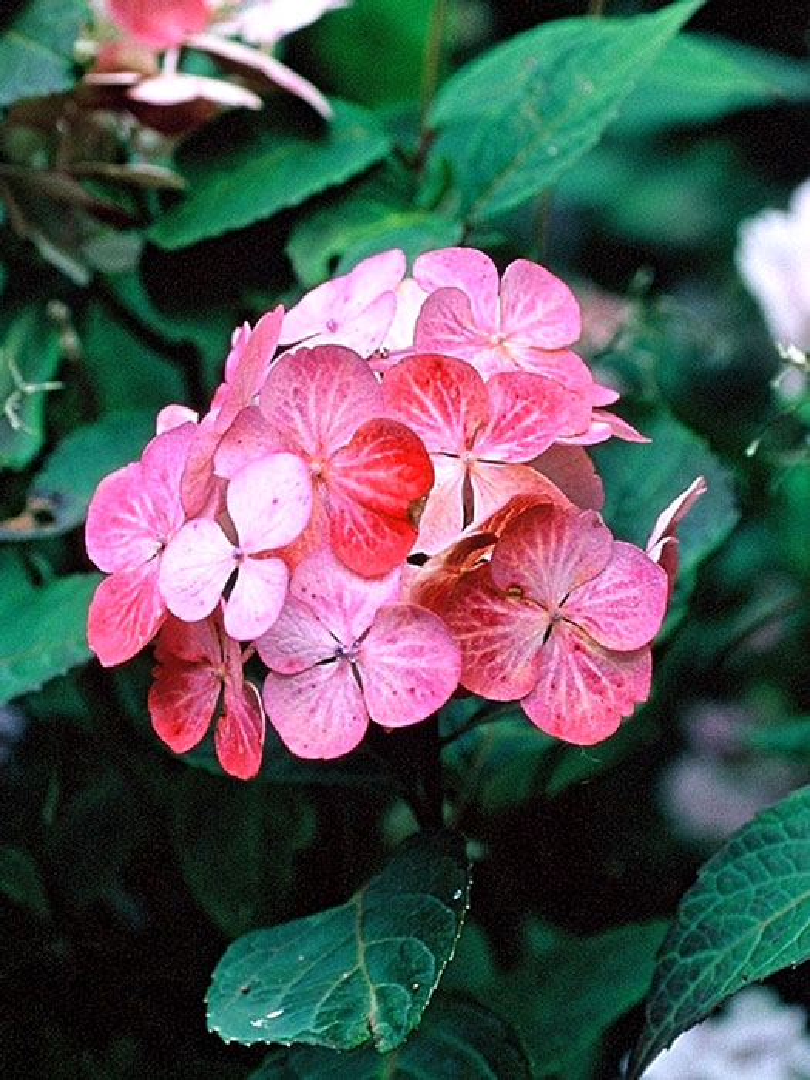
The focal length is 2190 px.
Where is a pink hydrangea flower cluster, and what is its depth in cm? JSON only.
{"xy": [383, 520], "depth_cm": 39.7}
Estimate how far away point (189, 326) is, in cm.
55.5
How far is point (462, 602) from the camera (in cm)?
40.1
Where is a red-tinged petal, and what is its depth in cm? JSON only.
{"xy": [494, 636], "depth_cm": 40.3}
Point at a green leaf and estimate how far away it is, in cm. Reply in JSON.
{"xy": [349, 958], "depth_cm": 42.4}
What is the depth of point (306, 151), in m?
0.556
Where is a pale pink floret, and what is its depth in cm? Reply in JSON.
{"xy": [135, 545], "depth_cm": 42.0}
